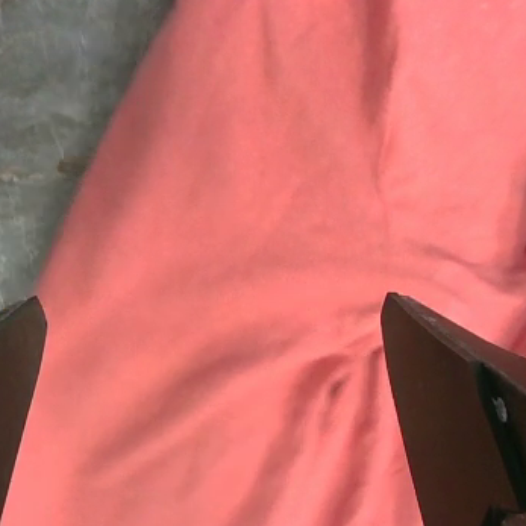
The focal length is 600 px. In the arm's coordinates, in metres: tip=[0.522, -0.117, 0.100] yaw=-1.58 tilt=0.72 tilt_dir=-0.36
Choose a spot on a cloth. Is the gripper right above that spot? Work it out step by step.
Cloth: pixel (413, 84)
Spot straight below the gripper: (151, 242)
Error right in the image ~ 0.109 m
Error up in the image ~ 0.059 m
Image right, in the arm's axes = (cos(yaw), sin(yaw)) = (cos(-1.58), sin(-1.58)) = (-0.009, -1.000)
Image up, in the arm's axes = (-sin(yaw), cos(yaw)) = (1.000, -0.009)
Move = error right * image right + error up * image up = 0.109 * (-0.009, -1.000) + 0.059 * (1.000, -0.009) = (0.058, -0.110) m
Target = tip + move = (0.522, -0.117) + (0.058, -0.110) = (0.580, -0.227) m
Distance to move = sqrt(0.058**2 + (-0.110)**2) = 0.124 m
Lined up (within 0.02 m)? 0.124 >= 0.02, so no
